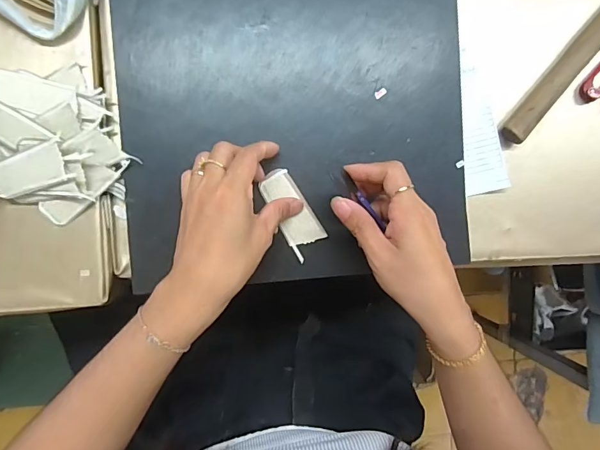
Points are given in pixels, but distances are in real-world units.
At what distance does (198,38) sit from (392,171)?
0.673 ft

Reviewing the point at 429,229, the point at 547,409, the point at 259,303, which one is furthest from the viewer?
the point at 547,409

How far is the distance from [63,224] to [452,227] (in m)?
0.347

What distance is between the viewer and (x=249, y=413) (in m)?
0.393

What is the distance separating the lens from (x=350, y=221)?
0.319 metres

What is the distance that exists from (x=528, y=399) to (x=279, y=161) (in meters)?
1.201

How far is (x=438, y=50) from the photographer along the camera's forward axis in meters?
0.376

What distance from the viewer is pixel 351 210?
1.046 feet

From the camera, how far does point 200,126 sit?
1.221 ft

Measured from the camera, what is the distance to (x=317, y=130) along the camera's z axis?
37.4 centimetres

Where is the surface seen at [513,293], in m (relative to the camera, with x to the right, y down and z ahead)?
(0.513, 0.165, 0.958)

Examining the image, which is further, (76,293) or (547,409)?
(547,409)

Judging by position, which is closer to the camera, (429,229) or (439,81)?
(429,229)

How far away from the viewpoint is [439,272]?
0.980ft

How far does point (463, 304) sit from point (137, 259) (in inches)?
10.66

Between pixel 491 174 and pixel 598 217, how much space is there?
0.449 ft

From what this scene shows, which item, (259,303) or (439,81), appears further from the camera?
(259,303)

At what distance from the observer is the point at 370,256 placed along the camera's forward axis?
0.309 m

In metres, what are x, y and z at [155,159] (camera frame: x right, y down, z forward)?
(-0.121, -0.055, 0.369)

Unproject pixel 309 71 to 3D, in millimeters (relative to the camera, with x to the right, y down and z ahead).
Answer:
(9, -135, 373)

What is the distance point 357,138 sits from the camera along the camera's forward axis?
0.376 meters

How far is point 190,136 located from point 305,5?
152mm

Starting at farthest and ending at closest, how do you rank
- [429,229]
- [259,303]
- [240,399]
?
[259,303] → [240,399] → [429,229]
